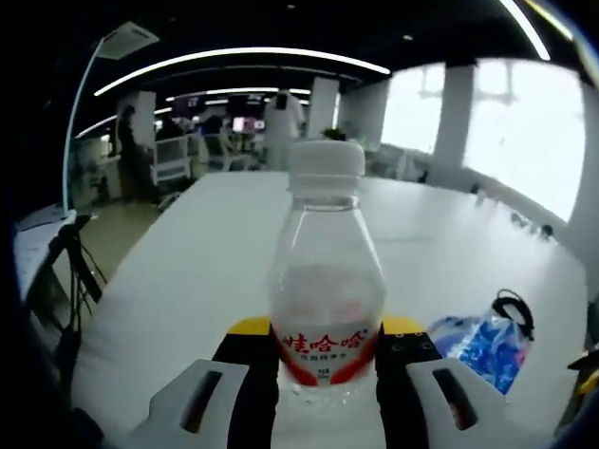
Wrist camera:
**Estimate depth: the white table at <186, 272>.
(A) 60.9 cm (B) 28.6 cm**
B

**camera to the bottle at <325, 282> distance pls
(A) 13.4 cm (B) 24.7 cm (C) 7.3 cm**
C

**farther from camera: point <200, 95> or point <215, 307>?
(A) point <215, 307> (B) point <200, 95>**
B

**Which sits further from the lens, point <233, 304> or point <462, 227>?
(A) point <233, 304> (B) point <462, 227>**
B

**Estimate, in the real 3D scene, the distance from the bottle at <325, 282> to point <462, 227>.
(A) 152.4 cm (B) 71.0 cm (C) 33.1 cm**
B

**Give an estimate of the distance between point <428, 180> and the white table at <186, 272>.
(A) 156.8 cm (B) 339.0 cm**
B

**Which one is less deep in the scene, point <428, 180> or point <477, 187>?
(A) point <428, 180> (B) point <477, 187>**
B

